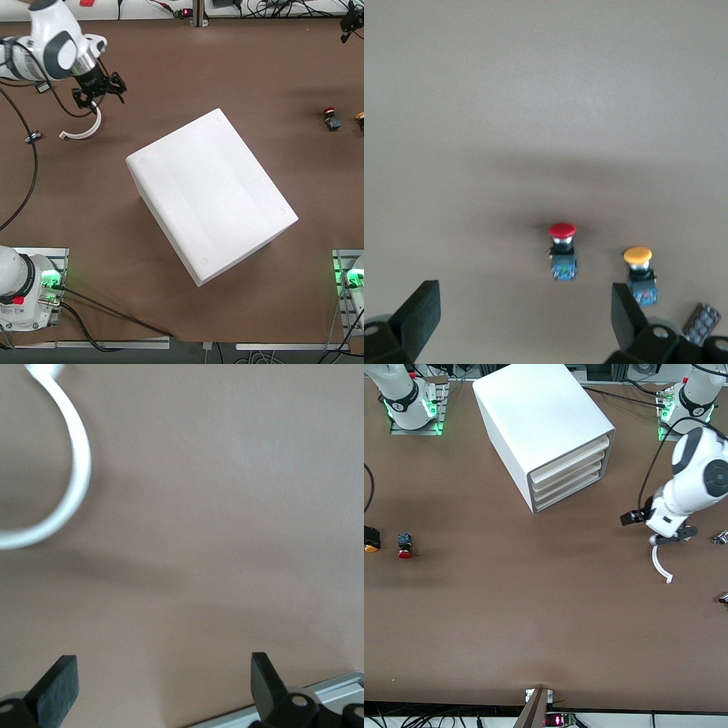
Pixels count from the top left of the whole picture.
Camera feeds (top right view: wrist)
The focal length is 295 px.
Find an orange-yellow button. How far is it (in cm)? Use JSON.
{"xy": [637, 257], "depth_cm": 41.3}
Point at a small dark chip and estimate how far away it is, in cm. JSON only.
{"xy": [700, 324], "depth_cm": 42.8}
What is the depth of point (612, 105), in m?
0.400
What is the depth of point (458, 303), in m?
0.478
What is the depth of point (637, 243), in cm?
43.4
